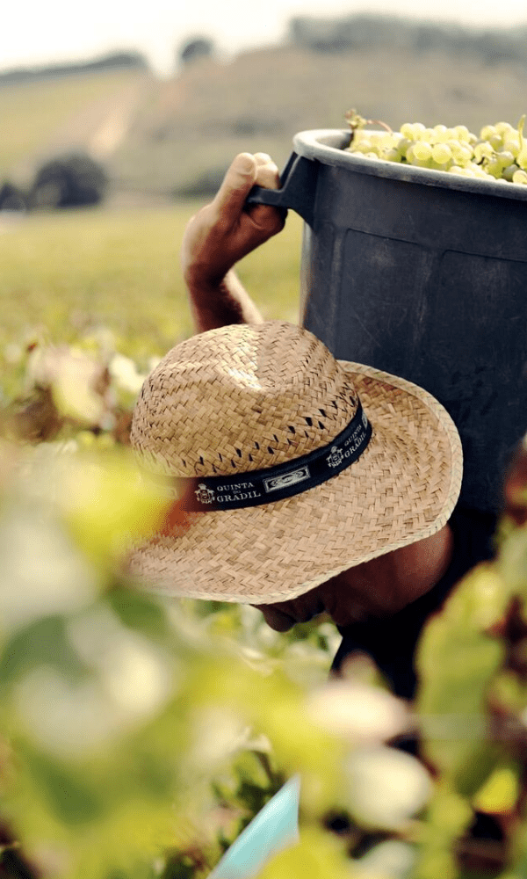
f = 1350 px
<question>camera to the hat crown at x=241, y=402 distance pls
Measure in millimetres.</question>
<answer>1167 mm</answer>
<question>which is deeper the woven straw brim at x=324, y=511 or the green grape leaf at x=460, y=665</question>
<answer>The woven straw brim</answer>
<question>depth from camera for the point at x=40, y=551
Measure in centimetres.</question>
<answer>60.6 cm</answer>
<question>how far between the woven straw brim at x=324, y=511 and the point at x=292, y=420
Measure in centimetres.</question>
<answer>8.5 cm</answer>
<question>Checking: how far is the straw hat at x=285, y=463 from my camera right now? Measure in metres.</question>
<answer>1.183 m</answer>
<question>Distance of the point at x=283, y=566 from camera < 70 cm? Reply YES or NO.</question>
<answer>NO</answer>
